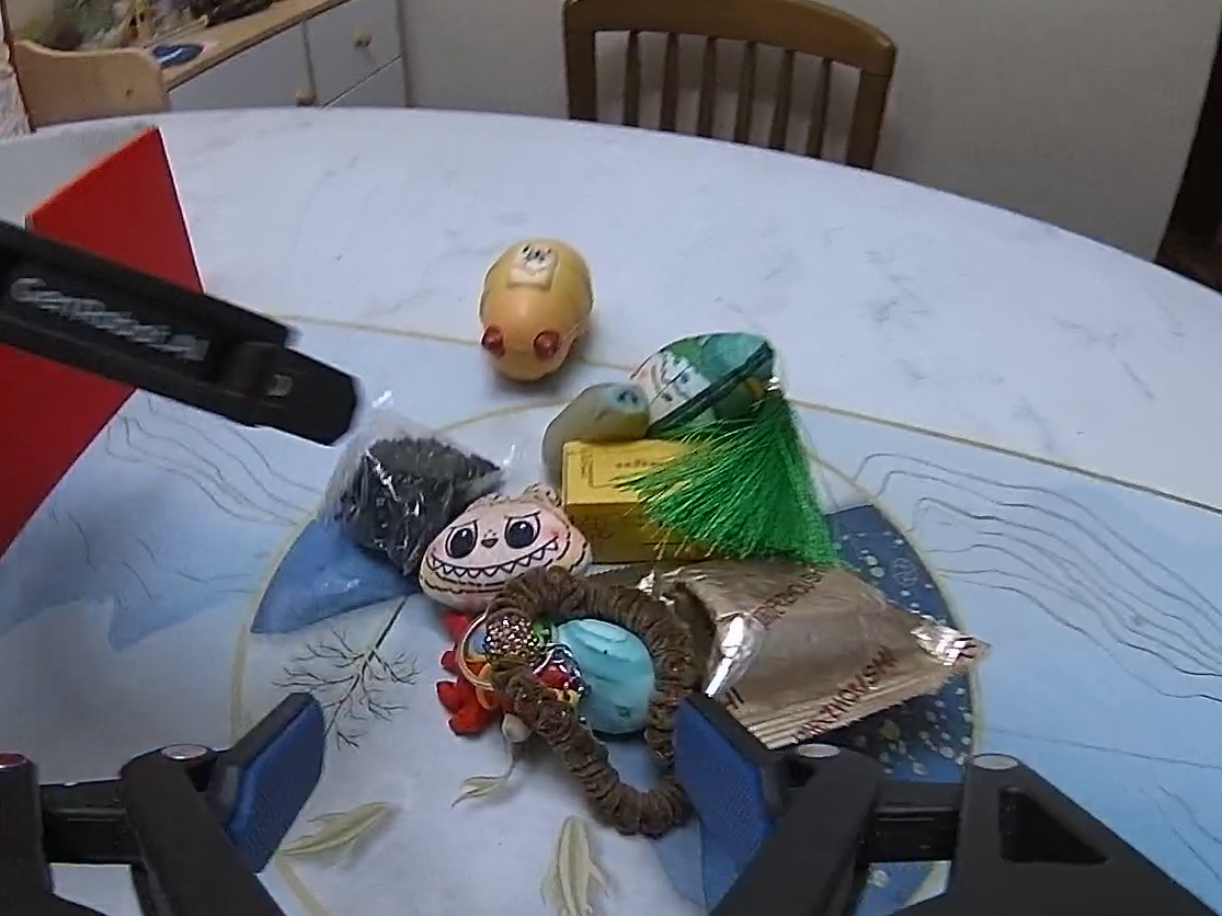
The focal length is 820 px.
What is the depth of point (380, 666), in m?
0.256
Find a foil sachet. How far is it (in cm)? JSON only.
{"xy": [819, 649], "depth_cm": 20.7}
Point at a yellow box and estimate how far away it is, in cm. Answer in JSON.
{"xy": [609, 488], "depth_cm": 26.2}
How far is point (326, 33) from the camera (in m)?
0.942
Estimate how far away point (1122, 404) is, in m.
0.334
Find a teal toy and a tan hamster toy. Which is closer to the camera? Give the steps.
Teal toy: pixel (618, 660), depth ≈ 22.2 cm
Tan hamster toy: pixel (540, 309), depth ≈ 32.5 cm
Depths: 22.2 < 32.5
Closer: teal toy
